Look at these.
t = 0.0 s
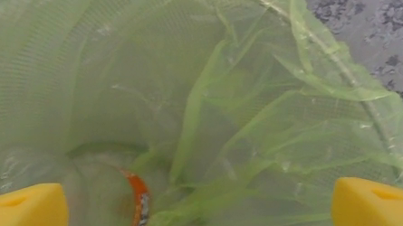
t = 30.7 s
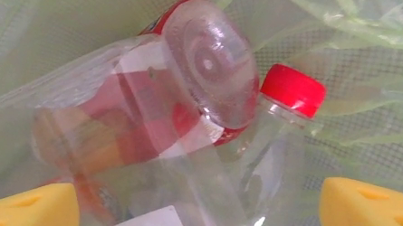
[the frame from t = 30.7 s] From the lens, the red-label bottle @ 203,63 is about 17.2 cm away.
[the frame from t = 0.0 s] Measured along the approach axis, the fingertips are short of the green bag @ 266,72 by 17.2 cm.
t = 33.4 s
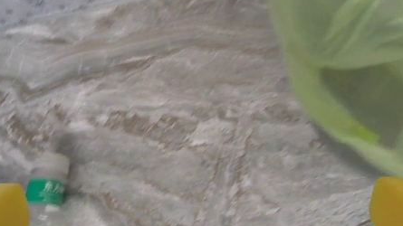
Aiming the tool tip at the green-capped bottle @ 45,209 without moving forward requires 16.2 cm left and 23.2 cm down.
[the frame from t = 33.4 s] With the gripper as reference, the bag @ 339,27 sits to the right.
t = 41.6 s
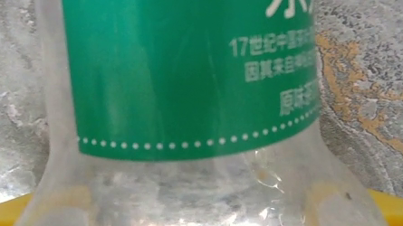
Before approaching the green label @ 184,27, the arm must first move 0.3 cm left and 5.1 cm up.
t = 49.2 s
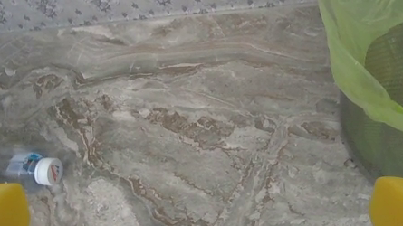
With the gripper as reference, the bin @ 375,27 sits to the right.
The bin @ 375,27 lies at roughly 18.6 cm from the camera.
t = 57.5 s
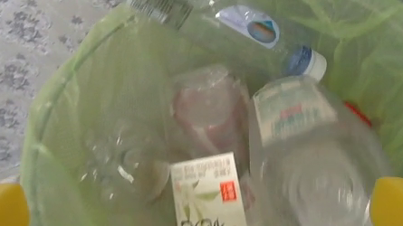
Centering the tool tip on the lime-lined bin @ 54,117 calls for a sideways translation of 9.9 cm left.
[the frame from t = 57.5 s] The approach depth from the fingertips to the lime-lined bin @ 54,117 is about 13.8 cm.
